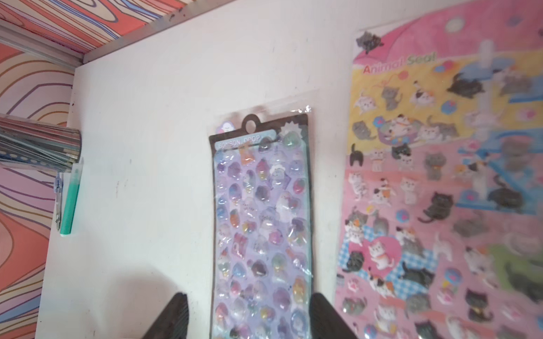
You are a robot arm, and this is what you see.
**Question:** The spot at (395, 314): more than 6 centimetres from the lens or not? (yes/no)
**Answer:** Yes.

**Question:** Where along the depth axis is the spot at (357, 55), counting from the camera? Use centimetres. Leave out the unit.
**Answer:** 16.0

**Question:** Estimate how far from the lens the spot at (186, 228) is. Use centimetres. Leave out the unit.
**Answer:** 23.0

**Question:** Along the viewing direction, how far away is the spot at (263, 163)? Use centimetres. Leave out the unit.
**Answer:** 18.9

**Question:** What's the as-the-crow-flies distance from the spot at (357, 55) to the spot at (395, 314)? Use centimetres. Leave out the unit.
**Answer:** 14.4

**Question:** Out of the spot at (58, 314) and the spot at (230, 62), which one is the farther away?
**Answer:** spot at (58, 314)

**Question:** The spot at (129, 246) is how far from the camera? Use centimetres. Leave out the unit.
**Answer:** 28.6

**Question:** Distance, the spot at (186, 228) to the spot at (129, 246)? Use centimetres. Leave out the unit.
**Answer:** 11.8

